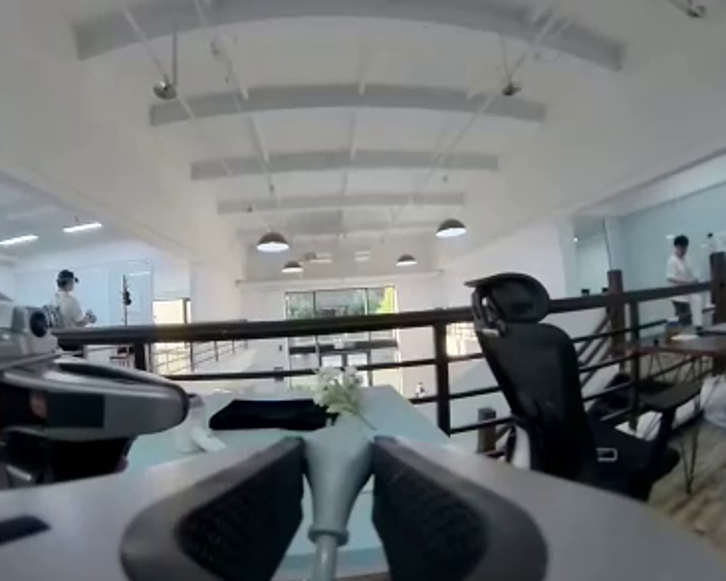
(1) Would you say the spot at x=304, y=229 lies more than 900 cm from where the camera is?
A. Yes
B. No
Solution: B. No
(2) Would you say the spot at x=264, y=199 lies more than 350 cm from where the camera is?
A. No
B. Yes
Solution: B. Yes
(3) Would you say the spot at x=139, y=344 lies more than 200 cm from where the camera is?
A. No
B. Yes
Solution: A. No
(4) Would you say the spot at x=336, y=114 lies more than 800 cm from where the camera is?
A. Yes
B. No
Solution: B. No
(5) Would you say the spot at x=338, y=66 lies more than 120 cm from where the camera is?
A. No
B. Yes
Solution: B. Yes
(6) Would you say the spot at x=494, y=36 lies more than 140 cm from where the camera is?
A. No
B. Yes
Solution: B. Yes
